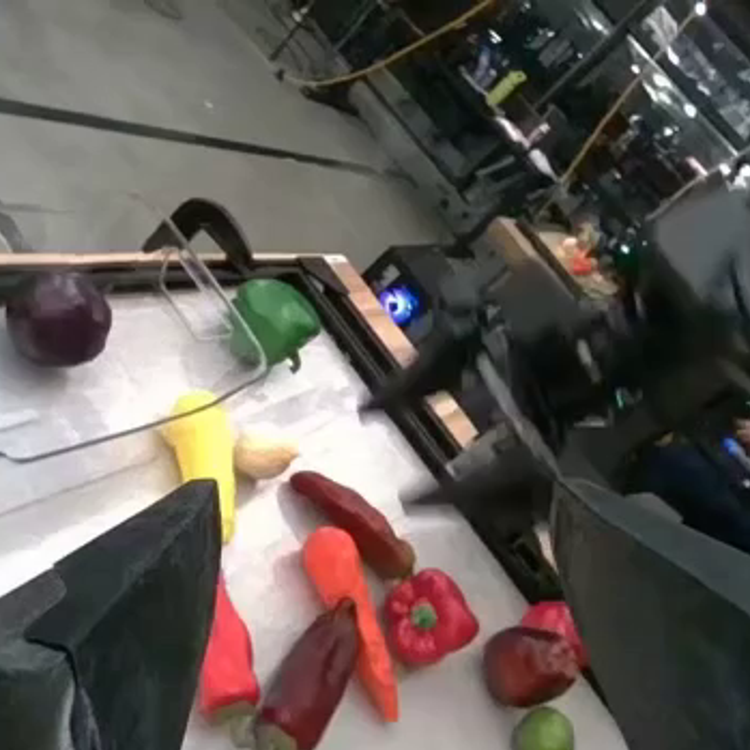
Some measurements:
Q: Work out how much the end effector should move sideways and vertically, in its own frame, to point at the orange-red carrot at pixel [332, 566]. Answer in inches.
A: left by 0.2 inches and down by 9.6 inches
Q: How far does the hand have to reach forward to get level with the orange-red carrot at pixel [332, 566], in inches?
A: ~13.8 inches
